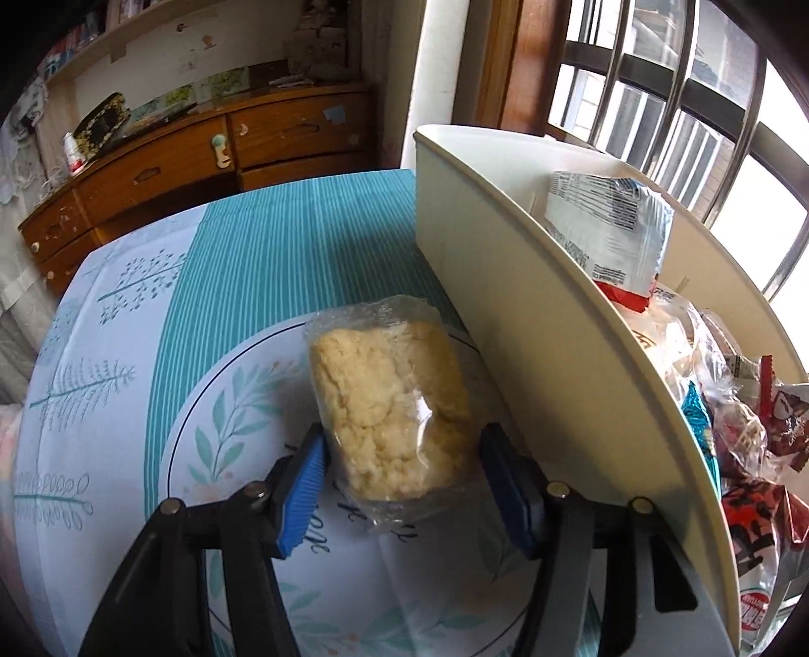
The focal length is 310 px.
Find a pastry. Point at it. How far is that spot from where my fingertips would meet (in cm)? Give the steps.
Where the fingertips would meet: at (408, 434), depth ≈ 12.9 cm
Pastry: at (389, 399), depth ≈ 11.2 cm
Forward = object depth − fingertip depth = 11.2 − 12.9 = -1.7 cm
Right of the fingertips ≈ -0.7 cm
Down from the fingertips ≈ -1.8 cm
Straight-line distance = √(forward² + right² + down²) = √((-1.7)² + (-0.7)² + (-1.8)²) = 2.6 cm
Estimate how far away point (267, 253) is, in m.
0.21
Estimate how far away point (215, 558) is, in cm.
9.4
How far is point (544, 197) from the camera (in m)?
0.23
